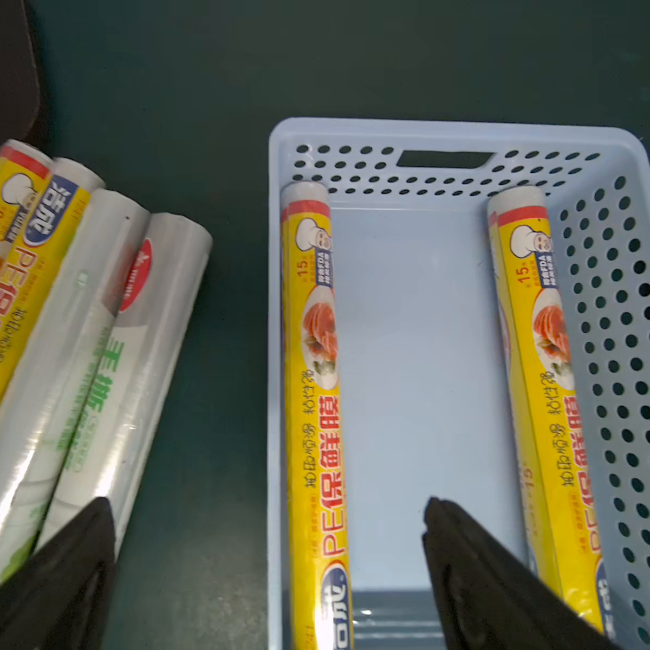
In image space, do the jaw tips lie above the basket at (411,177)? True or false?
False.
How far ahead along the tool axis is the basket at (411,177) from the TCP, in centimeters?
Looking down the gripper's axis, the fingertips are behind the basket at (411,177) by 23.1 cm.
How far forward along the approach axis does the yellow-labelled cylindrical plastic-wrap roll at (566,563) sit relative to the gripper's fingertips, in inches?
Counting only the direction the gripper points, the yellow-labelled cylindrical plastic-wrap roll at (566,563) is ahead of the jaw tips by 2.9 in.
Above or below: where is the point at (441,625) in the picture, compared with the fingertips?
In the picture, the point at (441,625) is below the fingertips.
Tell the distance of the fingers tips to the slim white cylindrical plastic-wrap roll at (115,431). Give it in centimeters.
Distance from the claw tips to the slim white cylindrical plastic-wrap roll at (115,431) is estimated at 16.4 cm.
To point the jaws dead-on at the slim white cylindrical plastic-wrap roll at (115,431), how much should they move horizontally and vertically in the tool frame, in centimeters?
Aligning the claw with the slim white cylindrical plastic-wrap roll at (115,431) in gripper coordinates takes 9.8 cm to the left and 7.5 cm down.
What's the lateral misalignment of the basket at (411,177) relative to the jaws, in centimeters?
To be in line with the basket at (411,177), the fingertips should slide 10.5 cm to the right.
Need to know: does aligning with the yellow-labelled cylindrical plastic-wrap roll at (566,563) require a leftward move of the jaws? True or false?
false
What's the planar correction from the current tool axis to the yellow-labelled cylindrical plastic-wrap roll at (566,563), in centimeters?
Aligning the claw with the yellow-labelled cylindrical plastic-wrap roll at (566,563) in the gripper's frame takes 18.2 cm to the right and 14.3 cm down.
